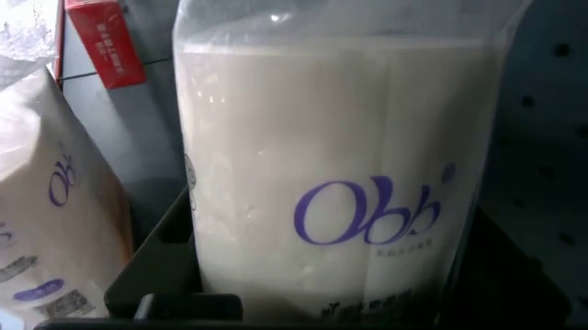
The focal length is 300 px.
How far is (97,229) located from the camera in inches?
8.55

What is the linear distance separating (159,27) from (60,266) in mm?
593

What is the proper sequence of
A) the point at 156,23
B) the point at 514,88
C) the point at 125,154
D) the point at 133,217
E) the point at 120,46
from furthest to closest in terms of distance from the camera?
1. the point at 156,23
2. the point at 120,46
3. the point at 125,154
4. the point at 133,217
5. the point at 514,88

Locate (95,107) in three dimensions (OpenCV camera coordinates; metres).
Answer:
(-0.314, -0.089, 0.478)

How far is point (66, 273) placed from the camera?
0.640ft

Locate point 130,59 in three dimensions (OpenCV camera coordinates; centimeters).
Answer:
(-27.3, -17.7, 50.8)

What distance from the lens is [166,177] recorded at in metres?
0.369

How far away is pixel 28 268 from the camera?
175 millimetres

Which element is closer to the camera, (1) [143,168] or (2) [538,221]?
(2) [538,221]

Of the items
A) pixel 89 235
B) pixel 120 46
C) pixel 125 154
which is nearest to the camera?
pixel 89 235

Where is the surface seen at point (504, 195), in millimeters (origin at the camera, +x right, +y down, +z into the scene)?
(137, 21, 196)

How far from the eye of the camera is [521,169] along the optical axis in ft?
0.601

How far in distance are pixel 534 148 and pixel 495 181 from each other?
0.031 metres

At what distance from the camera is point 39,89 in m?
0.193

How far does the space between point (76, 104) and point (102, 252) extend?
0.375 m

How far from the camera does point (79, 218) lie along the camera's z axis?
19.7cm

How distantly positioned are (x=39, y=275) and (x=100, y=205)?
6.0cm

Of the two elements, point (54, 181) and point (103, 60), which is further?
point (103, 60)

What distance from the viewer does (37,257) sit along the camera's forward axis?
0.573 feet

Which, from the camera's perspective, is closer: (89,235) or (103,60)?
(89,235)

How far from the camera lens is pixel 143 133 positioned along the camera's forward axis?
1.416ft

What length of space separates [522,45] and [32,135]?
271 mm

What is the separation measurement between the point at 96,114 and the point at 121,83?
0.278ft
